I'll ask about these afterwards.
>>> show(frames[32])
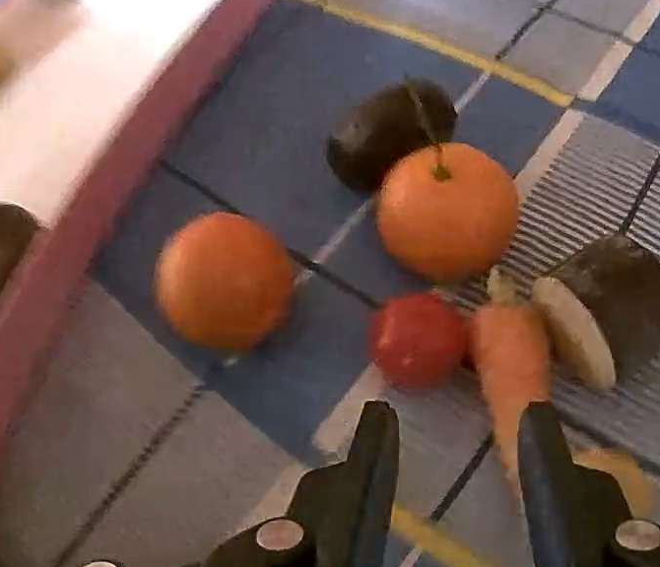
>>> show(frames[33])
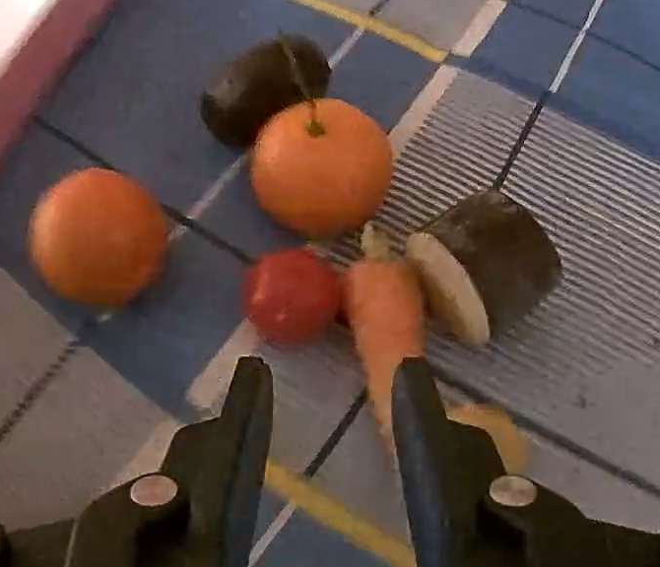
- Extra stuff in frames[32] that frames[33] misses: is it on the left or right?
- Left.
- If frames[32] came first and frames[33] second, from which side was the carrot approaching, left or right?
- Right.
